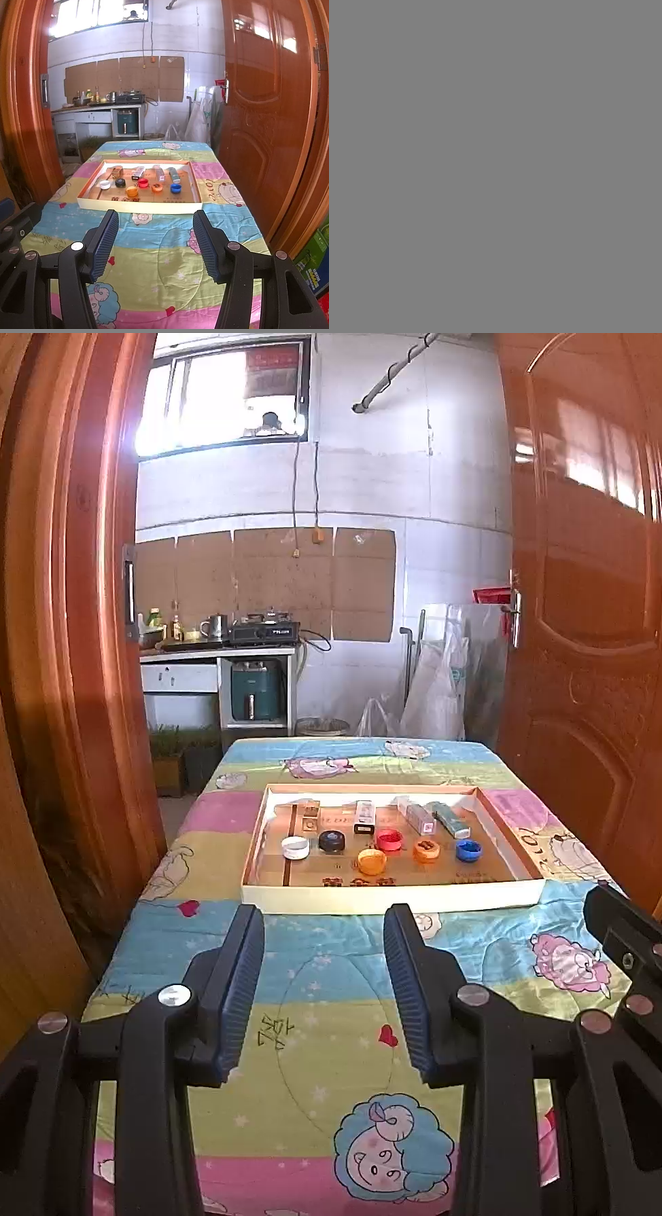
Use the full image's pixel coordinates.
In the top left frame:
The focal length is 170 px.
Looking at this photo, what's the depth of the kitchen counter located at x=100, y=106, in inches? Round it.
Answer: 68 in
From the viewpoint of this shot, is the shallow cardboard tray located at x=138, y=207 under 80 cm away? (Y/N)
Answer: Y
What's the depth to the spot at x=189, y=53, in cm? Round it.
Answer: 192 cm
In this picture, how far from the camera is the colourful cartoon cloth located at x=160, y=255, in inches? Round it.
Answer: 11 in
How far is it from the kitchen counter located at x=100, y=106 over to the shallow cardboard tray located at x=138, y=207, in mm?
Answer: 1706 mm
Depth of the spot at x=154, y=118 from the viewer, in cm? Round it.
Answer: 225 cm
